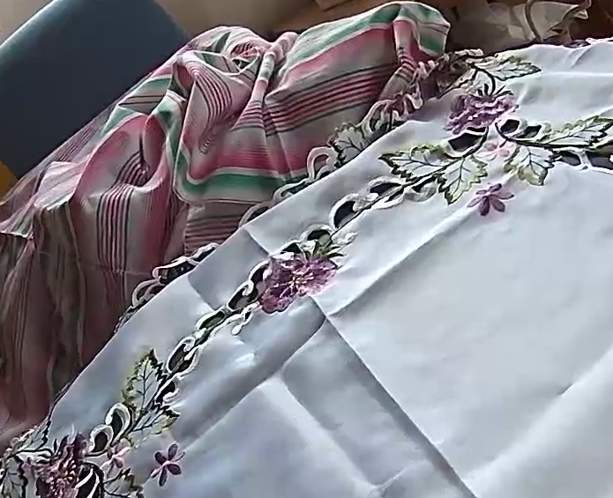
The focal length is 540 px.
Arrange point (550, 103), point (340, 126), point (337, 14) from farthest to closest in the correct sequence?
point (337, 14)
point (340, 126)
point (550, 103)

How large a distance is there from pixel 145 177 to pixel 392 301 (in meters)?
0.343

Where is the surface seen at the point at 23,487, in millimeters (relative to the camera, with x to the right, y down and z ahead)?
(-240, 188, 376)

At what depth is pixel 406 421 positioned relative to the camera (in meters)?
0.245

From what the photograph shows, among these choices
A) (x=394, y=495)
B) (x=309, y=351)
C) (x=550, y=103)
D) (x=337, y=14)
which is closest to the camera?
(x=394, y=495)

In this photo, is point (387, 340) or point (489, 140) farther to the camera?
point (489, 140)

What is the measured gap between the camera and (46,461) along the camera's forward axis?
0.384 meters

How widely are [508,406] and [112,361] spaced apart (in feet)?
1.076

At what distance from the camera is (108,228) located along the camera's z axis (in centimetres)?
52.0

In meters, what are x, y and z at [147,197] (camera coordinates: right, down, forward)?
(-0.154, -0.056, 0.522)

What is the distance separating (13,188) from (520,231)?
0.760m

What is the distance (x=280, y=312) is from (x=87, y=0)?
778mm

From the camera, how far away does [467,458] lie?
0.212m

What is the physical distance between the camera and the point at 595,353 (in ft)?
0.713

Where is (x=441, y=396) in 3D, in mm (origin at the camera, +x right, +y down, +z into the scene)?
(65, 67, 245)

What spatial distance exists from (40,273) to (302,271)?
1.206 feet

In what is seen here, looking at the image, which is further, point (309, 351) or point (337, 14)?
point (337, 14)

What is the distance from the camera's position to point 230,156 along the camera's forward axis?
0.490 metres

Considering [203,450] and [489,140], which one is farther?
[489,140]

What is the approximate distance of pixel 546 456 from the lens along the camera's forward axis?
0.193 meters

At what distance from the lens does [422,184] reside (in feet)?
1.275

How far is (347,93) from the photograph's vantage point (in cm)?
48.8

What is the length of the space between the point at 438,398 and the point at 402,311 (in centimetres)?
6.7
